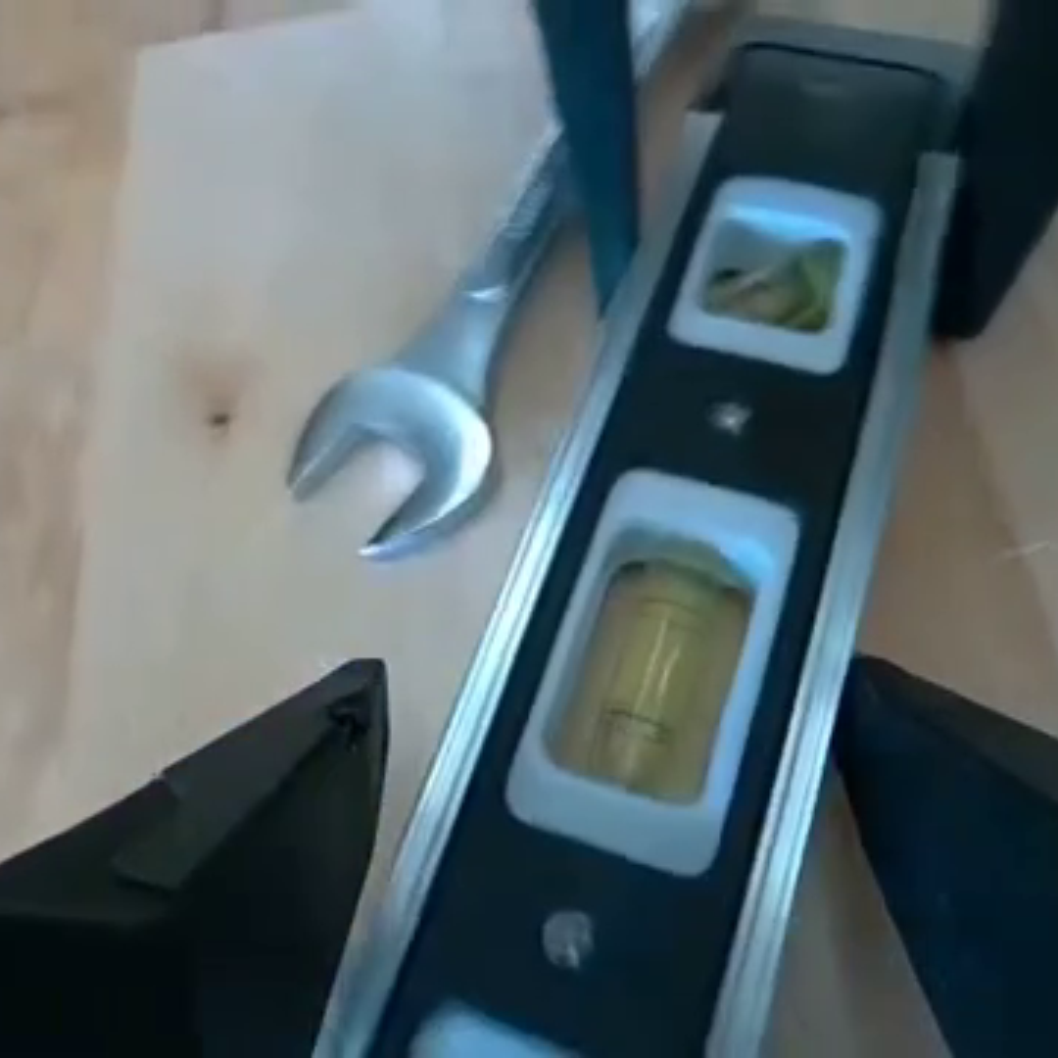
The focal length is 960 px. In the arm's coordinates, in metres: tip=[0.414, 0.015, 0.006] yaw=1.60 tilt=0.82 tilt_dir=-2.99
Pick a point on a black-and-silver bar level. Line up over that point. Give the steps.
Black-and-silver bar level: pixel (665, 630)
Spot straight below the gripper: (627, 708)
Error right in the picture ≈ 0.005 m
Error up in the picture ≈ 0.010 m
Picture right, in the arm's axes = (cos(yaw), sin(yaw)) = (cos(1.60), sin(1.60)) = (-0.029, 1.000)
Picture up, in the arm's axes = (-sin(yaw), cos(yaw)) = (-1.000, -0.029)
Move = error right × picture right + error up × picture up = 0.005 × (-0.029, 1.000) + 0.010 × (-1.000, -0.029) = (-0.010, 0.005) m
Goal = tip + move = (0.414, 0.015) + (-0.010, 0.005) = (0.404, 0.020) m
Distance to move = √((-0.010)² + 0.005²) = 0.011 m
Lined up to begin with (within 0.02 m)? 0.011 < 0.02, so yes
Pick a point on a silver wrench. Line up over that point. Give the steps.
Silver wrench: pixel (430, 415)
Spot straight below the gripper: (627, 708)
Error right in the picture ≈ -0.027 m
Error up in the picture ≈ 0.048 m
Picture right, in the arm's axes = (cos(yaw), sin(yaw)) = (cos(1.60), sin(1.60)) = (-0.029, 1.000)
Picture up, in the arm's axes = (-sin(yaw), cos(yaw)) = (-1.000, -0.029)
Move = error right × picture right + error up × picture up = -0.027 × (-0.029, 1.000) + 0.048 × (-1.000, -0.029) = (-0.047, -0.028) m
Goal = tip + move = (0.414, 0.015) + (-0.047, -0.028) = (0.367, -0.013) m
Distance to move = √((-0.047)² + (-0.028)²) = 0.055 m
Lined up to begin with (within 0.02 m)? 0.055 ≥ 0.02, so no
